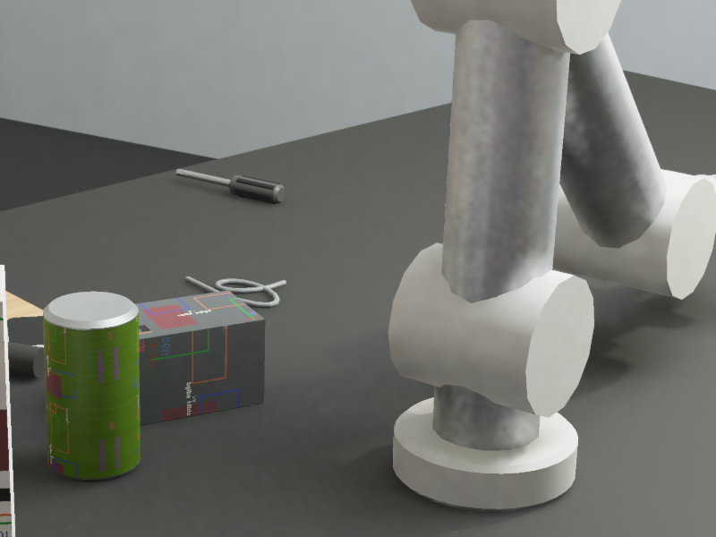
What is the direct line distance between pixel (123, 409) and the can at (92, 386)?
Roughly 0.1 ft
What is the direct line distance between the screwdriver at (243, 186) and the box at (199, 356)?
Roughly 1.8 ft
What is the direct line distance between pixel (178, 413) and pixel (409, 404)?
Roughly 0.6 ft
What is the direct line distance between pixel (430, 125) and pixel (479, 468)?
Roughly 3.4 ft
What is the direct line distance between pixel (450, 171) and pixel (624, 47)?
Roughly 8.3 ft
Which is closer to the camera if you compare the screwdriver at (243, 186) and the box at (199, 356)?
The box
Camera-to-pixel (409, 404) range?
Roughly 4.4 ft
